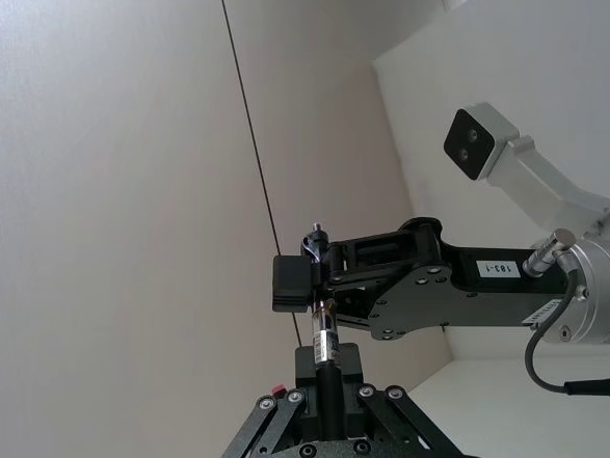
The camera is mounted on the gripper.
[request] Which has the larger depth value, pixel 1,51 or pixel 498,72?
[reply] pixel 498,72
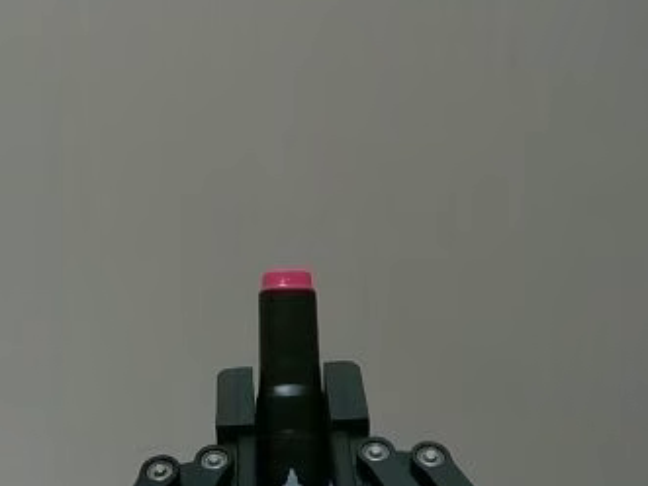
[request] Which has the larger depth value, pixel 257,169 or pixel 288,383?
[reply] pixel 257,169
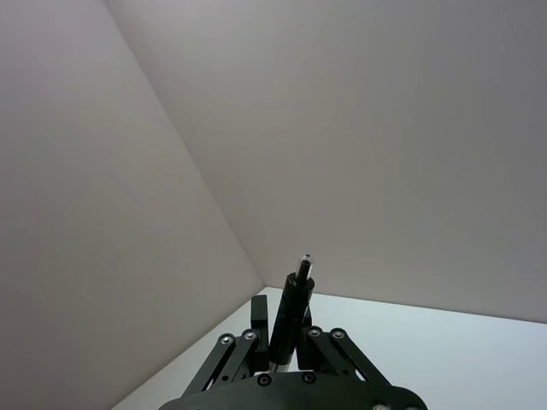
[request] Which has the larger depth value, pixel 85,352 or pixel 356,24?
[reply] pixel 85,352
